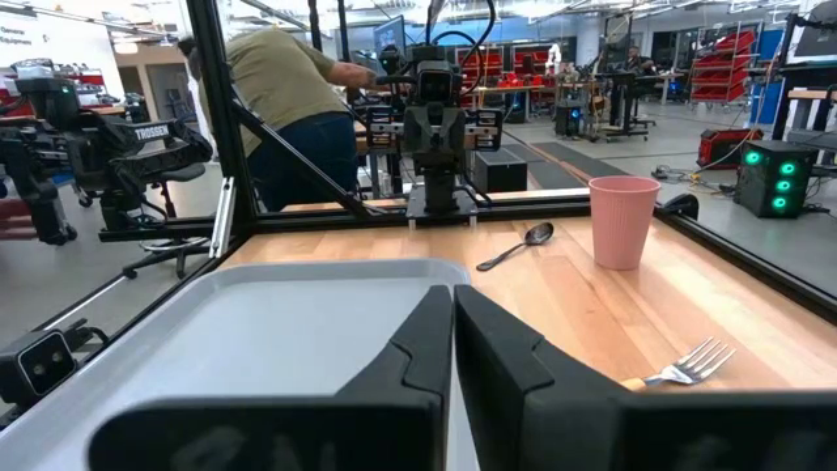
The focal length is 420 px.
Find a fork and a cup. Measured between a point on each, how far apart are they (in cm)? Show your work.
Fork: pixel (689, 370), depth ≈ 35.2 cm
Cup: pixel (623, 195), depth ≈ 50.5 cm
Difference across the image ≈ 16.4 cm
Depth difference = 50.5 − 35.2 = 15.3 cm
Distance = √(difference across the image² + depth difference²) = √(16.4² + 15.3²) = 22.4 cm
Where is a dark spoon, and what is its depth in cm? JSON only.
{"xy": [539, 234], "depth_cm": 66.6}
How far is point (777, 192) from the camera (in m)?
3.041
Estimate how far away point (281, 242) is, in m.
0.728
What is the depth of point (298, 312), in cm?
48.6
